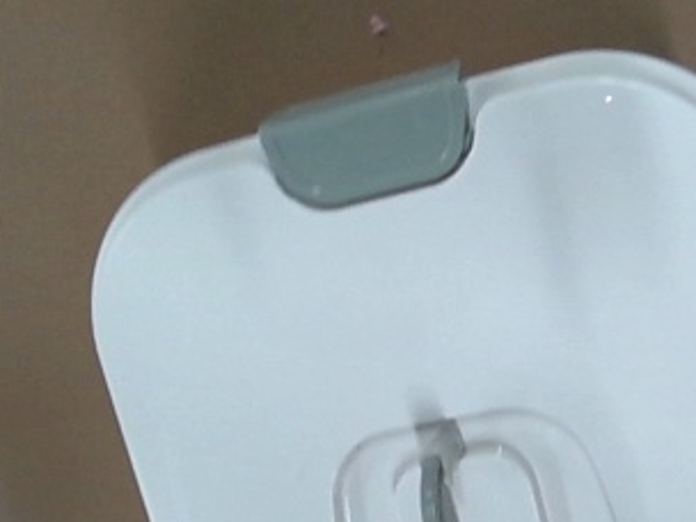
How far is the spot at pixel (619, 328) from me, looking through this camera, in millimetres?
260 mm

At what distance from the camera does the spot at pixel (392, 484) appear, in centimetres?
29.1 cm

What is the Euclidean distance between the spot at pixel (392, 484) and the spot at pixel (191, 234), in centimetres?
10.4 cm

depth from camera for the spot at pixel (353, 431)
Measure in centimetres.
29.1 cm

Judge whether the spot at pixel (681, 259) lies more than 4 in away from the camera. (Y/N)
Y

